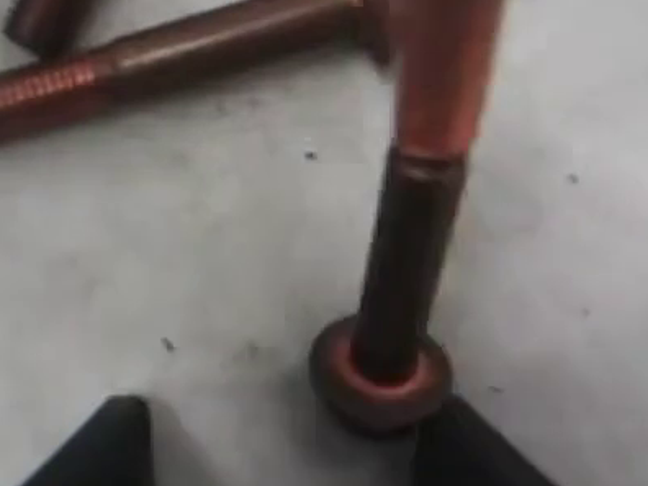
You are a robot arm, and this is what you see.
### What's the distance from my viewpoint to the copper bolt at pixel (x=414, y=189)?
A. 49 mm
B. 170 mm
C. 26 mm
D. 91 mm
D

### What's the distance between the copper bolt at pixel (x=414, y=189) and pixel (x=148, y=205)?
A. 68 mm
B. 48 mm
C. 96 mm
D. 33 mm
B

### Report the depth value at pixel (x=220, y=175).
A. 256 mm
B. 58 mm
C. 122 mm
C

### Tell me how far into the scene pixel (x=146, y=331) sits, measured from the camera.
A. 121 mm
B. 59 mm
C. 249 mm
A

